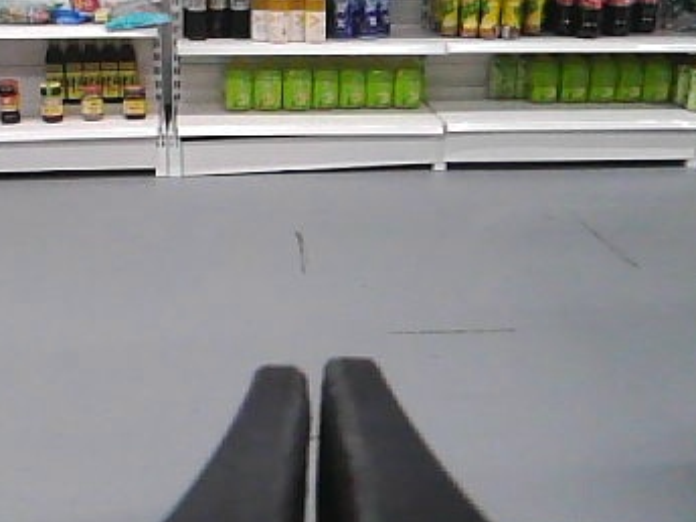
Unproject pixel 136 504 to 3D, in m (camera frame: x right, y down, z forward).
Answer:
(-0.344, 0.394, 1.658)

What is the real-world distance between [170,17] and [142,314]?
141.8cm

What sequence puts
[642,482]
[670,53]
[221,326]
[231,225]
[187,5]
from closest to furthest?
[642,482]
[221,326]
[231,225]
[187,5]
[670,53]

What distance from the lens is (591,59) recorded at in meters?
3.536

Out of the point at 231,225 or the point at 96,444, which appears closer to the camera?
the point at 96,444

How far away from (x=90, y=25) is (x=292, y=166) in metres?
0.787

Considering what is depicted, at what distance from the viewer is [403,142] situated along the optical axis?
329.8 centimetres

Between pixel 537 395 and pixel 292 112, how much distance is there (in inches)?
65.64

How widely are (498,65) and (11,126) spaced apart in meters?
1.698

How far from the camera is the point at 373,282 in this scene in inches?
98.67

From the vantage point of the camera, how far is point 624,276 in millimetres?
2599

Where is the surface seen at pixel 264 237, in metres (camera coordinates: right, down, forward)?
(-0.232, -0.063, 2.759)

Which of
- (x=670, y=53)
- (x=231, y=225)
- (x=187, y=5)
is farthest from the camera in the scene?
(x=670, y=53)

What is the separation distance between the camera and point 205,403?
1.951m

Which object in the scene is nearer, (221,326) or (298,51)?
(221,326)

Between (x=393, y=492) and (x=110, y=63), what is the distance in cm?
340.5

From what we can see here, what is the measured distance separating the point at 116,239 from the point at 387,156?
40.10 inches

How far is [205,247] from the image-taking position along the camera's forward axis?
104.98 inches

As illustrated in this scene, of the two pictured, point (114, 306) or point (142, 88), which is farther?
point (142, 88)

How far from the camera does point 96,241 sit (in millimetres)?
2687

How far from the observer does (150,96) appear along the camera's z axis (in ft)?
11.439

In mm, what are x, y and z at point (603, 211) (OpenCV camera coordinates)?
(770, -151, 3042)

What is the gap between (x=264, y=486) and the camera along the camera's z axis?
0.089m
